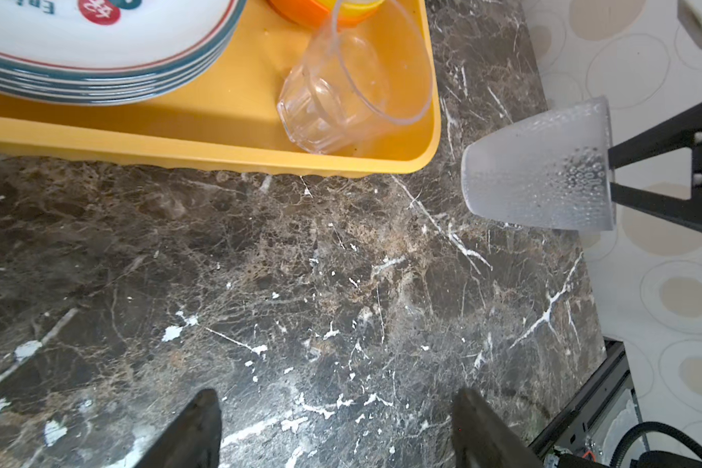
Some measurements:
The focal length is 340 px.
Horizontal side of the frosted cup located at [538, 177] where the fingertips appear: left
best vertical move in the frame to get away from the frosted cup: down
